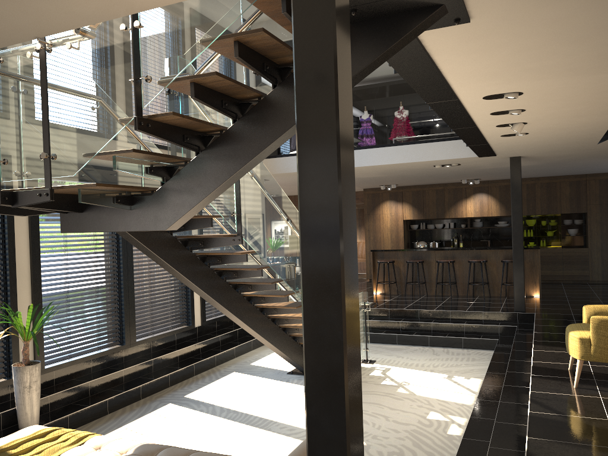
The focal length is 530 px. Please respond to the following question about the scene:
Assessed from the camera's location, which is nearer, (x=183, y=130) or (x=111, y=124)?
(x=111, y=124)

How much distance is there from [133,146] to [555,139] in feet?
18.6

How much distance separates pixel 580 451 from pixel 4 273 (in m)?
5.60

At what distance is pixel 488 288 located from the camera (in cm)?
1114

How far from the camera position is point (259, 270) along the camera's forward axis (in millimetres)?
5449

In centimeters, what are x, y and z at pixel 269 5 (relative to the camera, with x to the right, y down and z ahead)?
(-18, -119, 271)

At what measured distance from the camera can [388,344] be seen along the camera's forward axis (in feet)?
30.9

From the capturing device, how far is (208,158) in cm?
332

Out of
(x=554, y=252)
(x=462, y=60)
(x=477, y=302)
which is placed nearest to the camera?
(x=462, y=60)

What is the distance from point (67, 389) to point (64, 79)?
13.6 feet

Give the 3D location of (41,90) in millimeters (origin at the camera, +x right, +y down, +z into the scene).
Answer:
(-1576, -870, 3165)

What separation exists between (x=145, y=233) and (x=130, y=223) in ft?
3.11

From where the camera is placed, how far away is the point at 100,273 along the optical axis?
6.94 metres

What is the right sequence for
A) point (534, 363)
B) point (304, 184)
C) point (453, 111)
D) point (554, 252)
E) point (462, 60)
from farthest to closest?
point (554, 252), point (534, 363), point (453, 111), point (462, 60), point (304, 184)

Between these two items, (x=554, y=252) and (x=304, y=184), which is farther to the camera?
(x=554, y=252)

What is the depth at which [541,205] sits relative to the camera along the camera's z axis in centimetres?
1343

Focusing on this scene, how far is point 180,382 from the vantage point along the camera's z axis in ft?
24.3

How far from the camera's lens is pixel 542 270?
13.4m

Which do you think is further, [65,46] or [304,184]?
[65,46]

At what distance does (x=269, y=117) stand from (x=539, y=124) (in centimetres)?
436

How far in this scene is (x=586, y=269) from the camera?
514 inches

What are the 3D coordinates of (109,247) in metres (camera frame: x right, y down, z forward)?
(-2.61, 0.17, 7.07)

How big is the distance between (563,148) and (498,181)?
566 cm
